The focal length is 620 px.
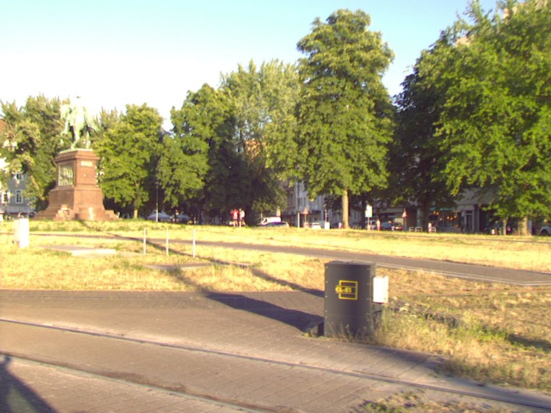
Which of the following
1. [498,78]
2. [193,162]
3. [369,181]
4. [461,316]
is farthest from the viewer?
[193,162]

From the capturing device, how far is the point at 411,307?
7.68 m

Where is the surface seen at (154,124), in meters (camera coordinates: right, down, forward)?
(-14.28, -9.33, 71.29)

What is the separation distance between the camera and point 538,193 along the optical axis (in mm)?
41081

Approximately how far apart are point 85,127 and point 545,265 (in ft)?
130

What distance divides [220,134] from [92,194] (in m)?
17.4

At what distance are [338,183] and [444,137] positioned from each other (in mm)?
8121

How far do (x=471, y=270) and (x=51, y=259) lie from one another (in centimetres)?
1203

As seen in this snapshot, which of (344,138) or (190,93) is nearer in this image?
(344,138)

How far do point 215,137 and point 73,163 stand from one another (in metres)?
17.6

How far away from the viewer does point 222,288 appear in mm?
12720

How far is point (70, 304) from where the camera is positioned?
34.0 feet

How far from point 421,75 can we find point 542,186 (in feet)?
35.0

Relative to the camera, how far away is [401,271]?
633 inches

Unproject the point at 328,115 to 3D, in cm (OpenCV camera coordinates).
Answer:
(374, -631, 4474)

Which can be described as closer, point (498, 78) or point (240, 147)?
point (498, 78)

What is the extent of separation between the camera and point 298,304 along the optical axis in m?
10.8

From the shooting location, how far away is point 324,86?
144 ft

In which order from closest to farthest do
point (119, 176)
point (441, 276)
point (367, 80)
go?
1. point (441, 276)
2. point (367, 80)
3. point (119, 176)

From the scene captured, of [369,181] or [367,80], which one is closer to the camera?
[367,80]

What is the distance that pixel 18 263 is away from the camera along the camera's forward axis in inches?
692

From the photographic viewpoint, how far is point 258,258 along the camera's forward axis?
63.0 feet

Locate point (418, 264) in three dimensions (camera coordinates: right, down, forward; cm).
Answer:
(391, 157, 1753)
